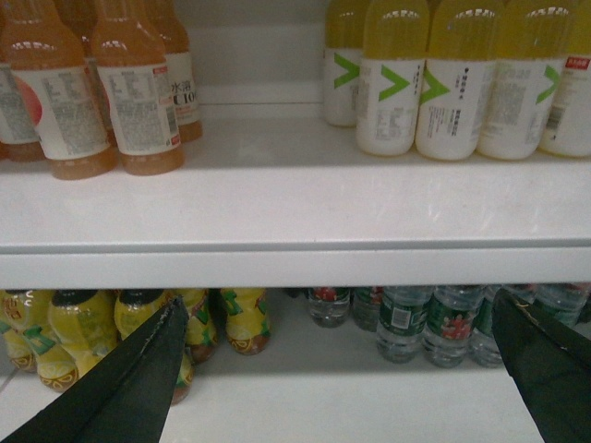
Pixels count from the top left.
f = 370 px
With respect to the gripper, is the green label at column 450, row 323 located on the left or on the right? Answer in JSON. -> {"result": "right"}
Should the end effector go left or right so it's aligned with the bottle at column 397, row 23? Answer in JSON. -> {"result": "right"}
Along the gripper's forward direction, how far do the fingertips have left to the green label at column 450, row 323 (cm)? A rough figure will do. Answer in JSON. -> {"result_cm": 28}
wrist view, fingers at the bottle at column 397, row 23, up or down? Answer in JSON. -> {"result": "up"}
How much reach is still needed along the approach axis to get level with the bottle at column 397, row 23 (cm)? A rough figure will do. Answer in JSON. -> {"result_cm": 33}
